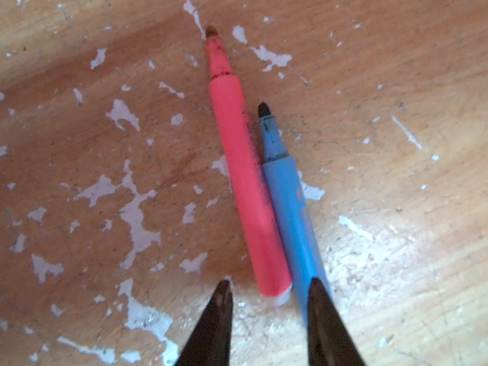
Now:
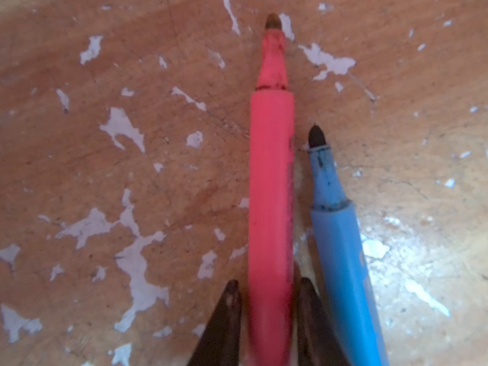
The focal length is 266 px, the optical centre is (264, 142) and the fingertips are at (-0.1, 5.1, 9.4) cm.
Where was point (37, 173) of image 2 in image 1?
[59, 152]
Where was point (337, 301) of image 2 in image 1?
[282, 227]
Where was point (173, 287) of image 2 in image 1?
[164, 232]
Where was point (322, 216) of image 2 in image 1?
[269, 166]
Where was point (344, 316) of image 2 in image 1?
[288, 238]
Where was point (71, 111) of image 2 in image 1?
[84, 104]
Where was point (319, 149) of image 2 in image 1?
[264, 118]
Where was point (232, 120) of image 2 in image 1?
[204, 104]
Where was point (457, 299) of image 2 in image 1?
[378, 228]
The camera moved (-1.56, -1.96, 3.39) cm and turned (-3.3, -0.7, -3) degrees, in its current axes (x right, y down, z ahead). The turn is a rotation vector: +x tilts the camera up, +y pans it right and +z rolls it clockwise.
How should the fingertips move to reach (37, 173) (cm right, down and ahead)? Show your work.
In image 1: (59, 152)
Lens distortion: small
Corrected for the turn = (59, 152) rotated by (3.3, 0.7, 3) degrees = (64, 126)
Parallax in y = 126 − 173 = -47 px
Pixels from centre = 126 − 142 = -16 px
Depth = (focal length × move down − pixels from centre × move ahead) / parallax = (266 × (-1.96) − (-16) × 3.39) / (-47) = (-521.36 − (-54.24)) / (-47) = -467.12 / (-47) = 9.9 cm
Right of the camera = (x − centre x) × depth / focal length = (37 − 264) × 9.9 / 266 = -8.4 cm
Down from the camera = (y − centre y) × depth / focal length = (173 − 142) × 9.9 / 266 = 1.2 cm
Offset = (right, down, depth) − fingertips = (-8.4, 1.2, 9.9) − (-0.1, 5.1, 9.4) = (-8.3, -3.9, 0.5) cm
If I closed now, would that point be between the fingertips? no
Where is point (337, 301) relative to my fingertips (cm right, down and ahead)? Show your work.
In image 1: (282, 227)
Lens distortion: small
Corrected for the turn = (282, 227) rotated by (3.3, 0.7, 3) degrees = (281, 211)
Parallax in y = 211 − 301 = -90 px
Pixels from centre = 211 − 142 = 69 px
Depth = (focal length × move down − pixels from centre × move ahead) / parallax = (266 × (-1.96) − 69 × 3.39) / (-90) = (-521.36 − 233.91) / (-90) = -755.27 / (-90) = 8.4 cm
Right of the camera ≈ 2.3 cm
Down from the camera ≈ 4.7 cm
Offset = (right, down, depth) − fingertips = (2.3, 4.7, 8.4) − (-0.1, 5.1, 9.4) = (2.4, -0.4, -1.0) cm
If I closed now, would that point be between the fingertips? maybe
